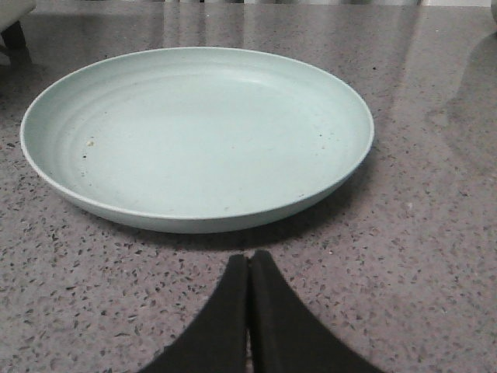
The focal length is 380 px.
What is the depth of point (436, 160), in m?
0.247
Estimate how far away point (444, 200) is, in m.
0.215
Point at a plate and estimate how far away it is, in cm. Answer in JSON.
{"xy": [194, 133], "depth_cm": 25.4}
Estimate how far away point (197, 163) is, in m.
0.228
